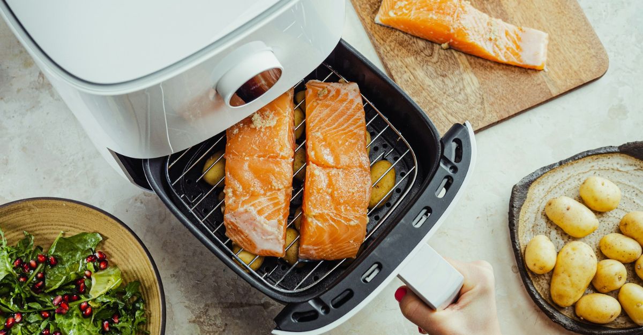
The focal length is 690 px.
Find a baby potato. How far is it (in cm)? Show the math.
Pixel: (572, 273)
Opposite edges: (560, 305), (583, 242)
Span in the image = sqrt((583 - 560)^2 + (305 - 242)^2) = 67 px
Real span ≈ 7.2 cm
Distance from the camera = focal length * real span / span in the image = 690 * 7.2 / 67 = 74.1 cm
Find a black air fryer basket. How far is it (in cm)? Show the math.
Pixel: (385, 225)
Opposite edges: (212, 251), (470, 141)
Span in the image = sqrt((470 - 212)^2 + (251 - 141)^2) = 280 px
Real span ≈ 26.0 cm
Distance from the camera = focal length * real span / span in the image = 690 * 26.0 / 280 = 64.1 cm
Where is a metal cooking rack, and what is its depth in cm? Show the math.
Pixel: (280, 266)
Opposite edges: (197, 220), (415, 166)
Span in the image = sqrt((415 - 197)^2 + (220 - 166)^2) = 225 px
Real span ≈ 21.9 cm
Distance from the camera = focal length * real span / span in the image = 690 * 21.9 / 225 = 67.2 cm
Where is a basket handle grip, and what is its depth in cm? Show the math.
Pixel: (432, 278)
Opposite edges: (411, 258), (455, 299)
Span in the image = sqrt((455 - 411)^2 + (299 - 258)^2) = 60 px
Real span ≈ 5.4 cm
Distance from the camera = focal length * real span / span in the image = 690 * 5.4 / 60 = 62.1 cm
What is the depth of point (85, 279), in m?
0.692
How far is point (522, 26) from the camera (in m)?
0.813
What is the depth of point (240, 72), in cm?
50.7
